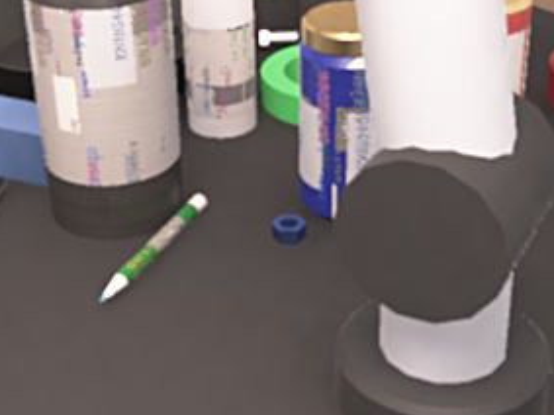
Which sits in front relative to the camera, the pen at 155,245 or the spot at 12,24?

The pen at 155,245 is in front.

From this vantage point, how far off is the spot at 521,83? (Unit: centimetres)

That's 80.2 centimetres.

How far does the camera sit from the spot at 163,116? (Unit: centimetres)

Approximately 73.5 centimetres.

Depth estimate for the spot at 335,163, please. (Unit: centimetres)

The camera is 74.1 centimetres from the spot at 335,163.

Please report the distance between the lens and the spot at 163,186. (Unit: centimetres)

Depth: 75.6 centimetres.

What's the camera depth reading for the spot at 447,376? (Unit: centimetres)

Looks like 57.1 centimetres.

